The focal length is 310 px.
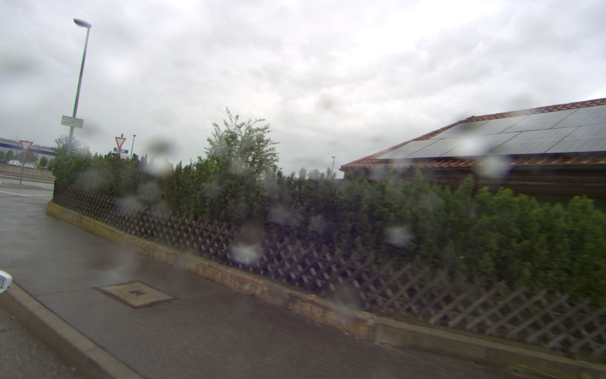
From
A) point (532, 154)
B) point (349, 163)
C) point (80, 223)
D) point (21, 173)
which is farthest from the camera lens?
point (21, 173)

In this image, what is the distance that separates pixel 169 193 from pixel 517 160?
6750 mm

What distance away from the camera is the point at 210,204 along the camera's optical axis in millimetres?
5031

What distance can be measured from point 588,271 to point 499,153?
3463mm

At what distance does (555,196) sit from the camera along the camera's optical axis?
6.31 meters

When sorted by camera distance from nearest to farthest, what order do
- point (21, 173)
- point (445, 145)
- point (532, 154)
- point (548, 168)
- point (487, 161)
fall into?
point (548, 168), point (532, 154), point (487, 161), point (445, 145), point (21, 173)

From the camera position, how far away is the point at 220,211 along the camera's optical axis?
510 centimetres

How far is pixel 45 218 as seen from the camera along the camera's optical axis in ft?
28.0

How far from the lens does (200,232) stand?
4.93 meters

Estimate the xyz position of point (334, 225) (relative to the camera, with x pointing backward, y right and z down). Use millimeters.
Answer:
(-4128, 400, 347)

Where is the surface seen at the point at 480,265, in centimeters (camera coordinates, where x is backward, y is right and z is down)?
(-354, 201, 74)

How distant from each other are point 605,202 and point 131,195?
364 inches

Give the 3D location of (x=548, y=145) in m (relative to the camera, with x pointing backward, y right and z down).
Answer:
(-6.01, 4.71, -0.97)

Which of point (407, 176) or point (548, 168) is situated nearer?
point (548, 168)

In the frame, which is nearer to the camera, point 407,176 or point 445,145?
point 407,176

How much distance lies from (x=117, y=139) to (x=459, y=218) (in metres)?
21.4

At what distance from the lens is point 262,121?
32.2 ft

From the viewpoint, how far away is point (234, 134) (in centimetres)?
913

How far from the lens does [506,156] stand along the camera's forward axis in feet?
20.2

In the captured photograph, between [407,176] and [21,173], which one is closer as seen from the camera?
[407,176]

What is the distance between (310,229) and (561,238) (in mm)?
2861

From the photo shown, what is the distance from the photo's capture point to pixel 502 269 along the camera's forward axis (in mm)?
3595

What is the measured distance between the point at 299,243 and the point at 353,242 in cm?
69
